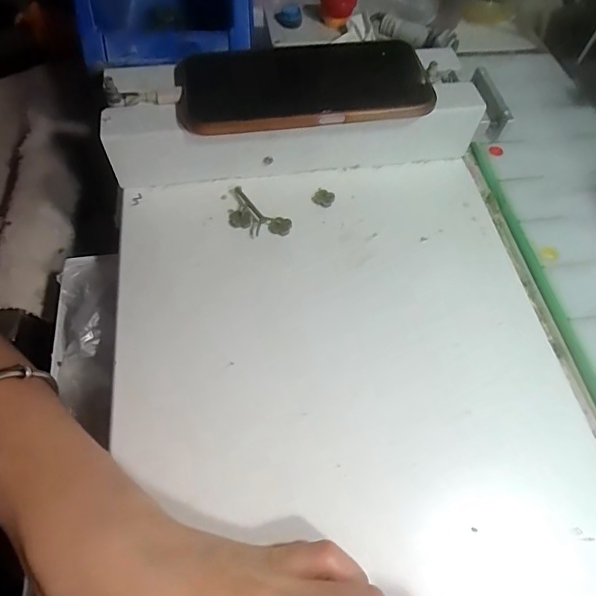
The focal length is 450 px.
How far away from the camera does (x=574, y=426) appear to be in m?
0.247

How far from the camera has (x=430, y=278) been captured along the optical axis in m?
0.292

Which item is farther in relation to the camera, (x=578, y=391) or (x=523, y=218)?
(x=523, y=218)

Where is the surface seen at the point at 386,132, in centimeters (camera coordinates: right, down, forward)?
(6.1, -11.5, 31.1)

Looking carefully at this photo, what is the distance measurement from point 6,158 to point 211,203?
0.302 metres

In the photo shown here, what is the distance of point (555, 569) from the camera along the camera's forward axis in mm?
214

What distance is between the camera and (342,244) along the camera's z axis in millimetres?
298

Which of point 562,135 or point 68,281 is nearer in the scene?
point 68,281

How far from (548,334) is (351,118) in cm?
18.1

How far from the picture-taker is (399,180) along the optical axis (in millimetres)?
328

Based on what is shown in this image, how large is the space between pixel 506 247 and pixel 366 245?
0.098 m

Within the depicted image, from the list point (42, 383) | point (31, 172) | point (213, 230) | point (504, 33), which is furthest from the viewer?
point (504, 33)

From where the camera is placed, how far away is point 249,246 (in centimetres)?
29.4

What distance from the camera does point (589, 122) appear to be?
36.0cm

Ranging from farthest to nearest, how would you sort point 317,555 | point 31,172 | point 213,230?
point 31,172 → point 213,230 → point 317,555

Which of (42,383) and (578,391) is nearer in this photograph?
(42,383)

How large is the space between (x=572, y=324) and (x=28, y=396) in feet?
0.973

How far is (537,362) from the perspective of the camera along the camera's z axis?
0.875ft

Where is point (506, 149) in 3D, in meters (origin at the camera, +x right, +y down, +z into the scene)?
(0.157, -0.112, 0.338)

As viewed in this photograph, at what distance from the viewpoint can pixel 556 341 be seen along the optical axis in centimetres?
27.1

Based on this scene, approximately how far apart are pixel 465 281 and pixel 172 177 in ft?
0.685

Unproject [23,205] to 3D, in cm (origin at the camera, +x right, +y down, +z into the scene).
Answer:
(-23.9, -8.0, 39.0)

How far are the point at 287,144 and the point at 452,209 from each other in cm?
12.4
